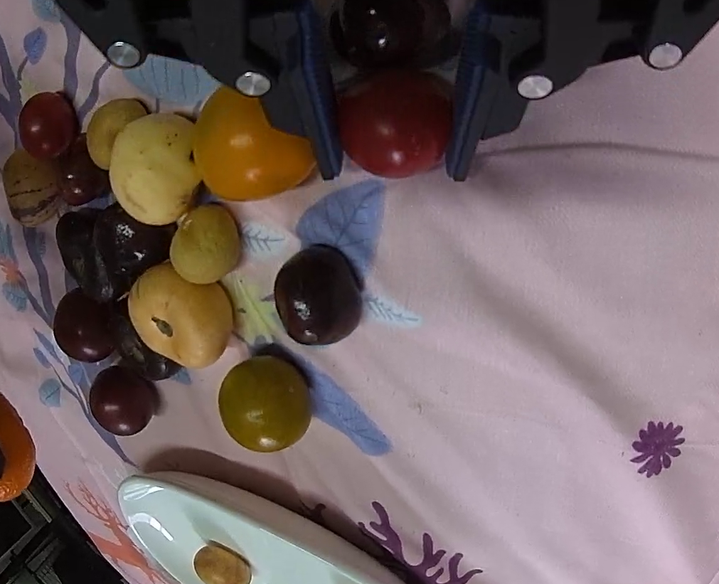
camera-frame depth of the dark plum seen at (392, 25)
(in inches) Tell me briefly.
It's 3.5 in away.

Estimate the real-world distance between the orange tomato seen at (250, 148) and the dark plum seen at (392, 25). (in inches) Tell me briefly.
Just about 2.0 in.

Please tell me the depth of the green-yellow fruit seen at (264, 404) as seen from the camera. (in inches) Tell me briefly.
It's roughly 6.2 in from the lens.

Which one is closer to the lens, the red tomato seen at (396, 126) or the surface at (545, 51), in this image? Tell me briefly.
The surface at (545, 51) is closest.

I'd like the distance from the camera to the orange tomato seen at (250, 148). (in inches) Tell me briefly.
Its depth is about 4.4 in.

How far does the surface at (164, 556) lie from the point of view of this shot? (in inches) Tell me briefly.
It's about 12.2 in away.

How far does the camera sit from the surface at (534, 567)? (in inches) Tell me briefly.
7.5 in.

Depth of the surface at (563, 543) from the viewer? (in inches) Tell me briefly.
The depth is 6.9 in.

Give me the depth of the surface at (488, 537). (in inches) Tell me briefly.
I'd say 7.4 in.

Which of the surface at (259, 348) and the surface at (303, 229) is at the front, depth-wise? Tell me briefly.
That's the surface at (303, 229).

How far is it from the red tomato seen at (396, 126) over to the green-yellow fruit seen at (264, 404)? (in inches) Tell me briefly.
Roughly 4.3 in in a straight line.

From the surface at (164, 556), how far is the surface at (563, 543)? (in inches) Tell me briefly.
roughly 12.8 in

